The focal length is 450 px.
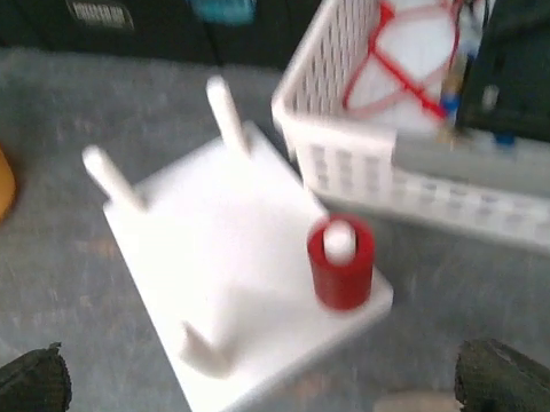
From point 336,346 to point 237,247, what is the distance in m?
0.08

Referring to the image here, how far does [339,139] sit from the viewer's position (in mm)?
210

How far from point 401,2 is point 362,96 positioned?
0.11 m

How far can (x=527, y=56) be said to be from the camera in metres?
0.29

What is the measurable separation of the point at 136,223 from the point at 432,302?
0.18 m

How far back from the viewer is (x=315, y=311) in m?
0.23

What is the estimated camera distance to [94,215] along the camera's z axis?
12.26 inches

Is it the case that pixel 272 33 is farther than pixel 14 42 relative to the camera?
No

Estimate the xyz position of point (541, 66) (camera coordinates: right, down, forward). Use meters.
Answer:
(0.162, -0.085, 0.282)

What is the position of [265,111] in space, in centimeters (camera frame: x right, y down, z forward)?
(-0.8, -7.1, 33.8)

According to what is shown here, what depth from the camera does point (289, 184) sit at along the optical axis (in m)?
0.28

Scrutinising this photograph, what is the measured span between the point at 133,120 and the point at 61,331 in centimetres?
17.4

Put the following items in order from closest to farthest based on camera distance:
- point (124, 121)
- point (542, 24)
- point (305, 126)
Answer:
1. point (305, 126)
2. point (542, 24)
3. point (124, 121)

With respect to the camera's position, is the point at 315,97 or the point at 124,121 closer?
the point at 315,97

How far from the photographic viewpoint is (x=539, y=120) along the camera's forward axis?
0.26m

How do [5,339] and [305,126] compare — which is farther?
[5,339]

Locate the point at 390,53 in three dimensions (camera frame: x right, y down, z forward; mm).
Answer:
(87, -117, 347)

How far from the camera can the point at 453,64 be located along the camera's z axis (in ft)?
1.04

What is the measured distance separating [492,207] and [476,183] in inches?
1.56

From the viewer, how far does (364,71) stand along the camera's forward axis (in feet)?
1.12

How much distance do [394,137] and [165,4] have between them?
211 millimetres

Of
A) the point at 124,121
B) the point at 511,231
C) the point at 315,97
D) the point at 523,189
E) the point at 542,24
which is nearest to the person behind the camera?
the point at 523,189

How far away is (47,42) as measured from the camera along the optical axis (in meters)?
0.41
